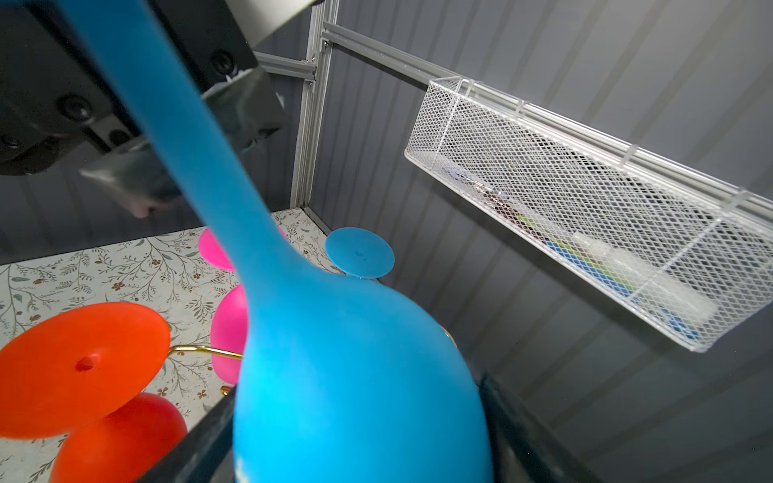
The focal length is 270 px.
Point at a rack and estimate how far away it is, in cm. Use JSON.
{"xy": [570, 180], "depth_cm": 33.8}
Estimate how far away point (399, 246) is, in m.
0.66
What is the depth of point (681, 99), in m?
0.30
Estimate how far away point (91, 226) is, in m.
0.59
